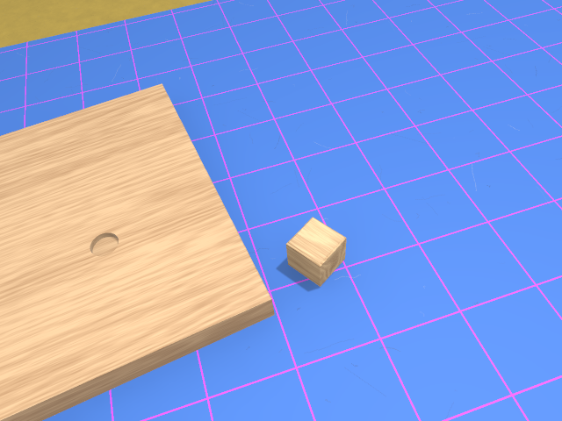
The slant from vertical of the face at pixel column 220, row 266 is 90 deg.
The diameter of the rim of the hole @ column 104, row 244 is 1.6 centimetres.
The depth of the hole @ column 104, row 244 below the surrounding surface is 0.4 centimetres.
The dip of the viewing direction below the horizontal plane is 52 deg.
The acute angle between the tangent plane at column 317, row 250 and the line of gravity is 90 deg.
